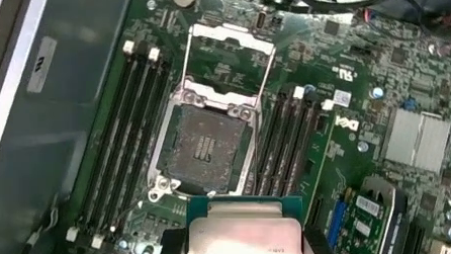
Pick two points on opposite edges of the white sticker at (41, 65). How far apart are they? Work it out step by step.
Physical span ~ 3.0 cm
Endpoints: (33, 92), (50, 38)
Span in the image = sqrt((50 - 33)**2 + (92 - 38)**2) = 57 px
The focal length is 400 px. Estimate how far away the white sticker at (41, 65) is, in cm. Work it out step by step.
Distance = focal length * physical span / span in the image = 400 * 3.0 / 57 = 21.1 cm
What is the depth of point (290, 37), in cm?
32.6
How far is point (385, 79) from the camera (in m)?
0.32
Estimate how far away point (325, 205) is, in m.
0.32
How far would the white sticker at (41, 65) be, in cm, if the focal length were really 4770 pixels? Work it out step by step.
Distance = focal length * physical span / span in the image = 4770 * 3.0 / 57 = 251.1 cm
